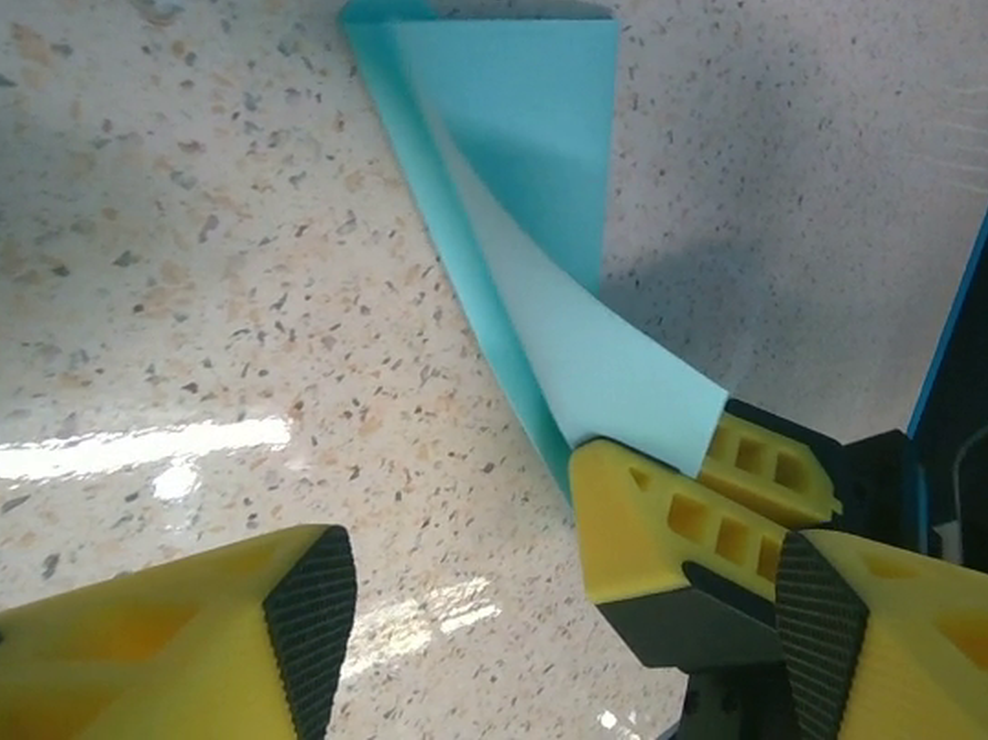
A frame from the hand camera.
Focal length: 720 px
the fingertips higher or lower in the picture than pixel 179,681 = higher
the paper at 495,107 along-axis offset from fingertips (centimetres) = 9.4
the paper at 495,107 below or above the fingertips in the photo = above
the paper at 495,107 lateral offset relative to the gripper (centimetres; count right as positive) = -1.6
